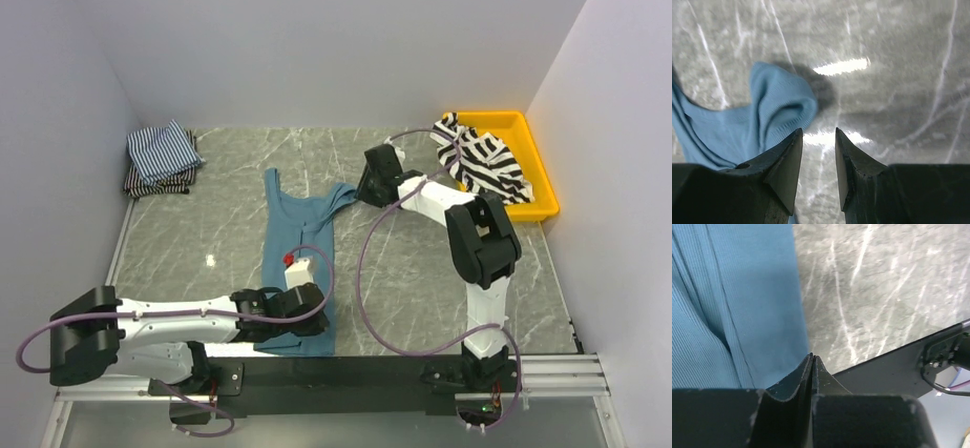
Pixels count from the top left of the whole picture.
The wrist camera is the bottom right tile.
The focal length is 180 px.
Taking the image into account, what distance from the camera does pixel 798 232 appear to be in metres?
0.157

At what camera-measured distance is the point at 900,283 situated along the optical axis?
23.6cm

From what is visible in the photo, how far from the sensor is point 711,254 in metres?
0.133

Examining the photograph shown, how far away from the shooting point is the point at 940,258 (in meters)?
0.259

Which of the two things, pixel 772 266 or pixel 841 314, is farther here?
pixel 841 314

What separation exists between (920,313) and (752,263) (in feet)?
0.804

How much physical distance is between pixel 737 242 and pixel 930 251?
24.2cm

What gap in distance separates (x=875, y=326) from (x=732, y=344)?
171 mm

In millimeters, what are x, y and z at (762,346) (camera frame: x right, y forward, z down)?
(-54, 169, 9)

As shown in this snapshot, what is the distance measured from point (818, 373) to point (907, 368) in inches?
9.82

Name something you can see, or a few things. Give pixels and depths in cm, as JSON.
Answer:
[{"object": "teal cloth", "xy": [741, 307], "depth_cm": 15.3}, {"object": "black rail", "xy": [890, 373], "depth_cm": 28.4}]

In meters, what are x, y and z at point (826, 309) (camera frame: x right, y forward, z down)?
(0.006, 0.195, -0.029)

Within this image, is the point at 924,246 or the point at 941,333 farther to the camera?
the point at 941,333

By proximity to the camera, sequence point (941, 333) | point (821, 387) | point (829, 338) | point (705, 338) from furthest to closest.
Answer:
point (941, 333), point (829, 338), point (705, 338), point (821, 387)

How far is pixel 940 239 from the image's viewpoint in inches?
9.72

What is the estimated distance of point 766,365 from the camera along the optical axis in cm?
17.5

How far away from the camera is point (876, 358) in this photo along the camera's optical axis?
259 millimetres

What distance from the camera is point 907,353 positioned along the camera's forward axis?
290mm
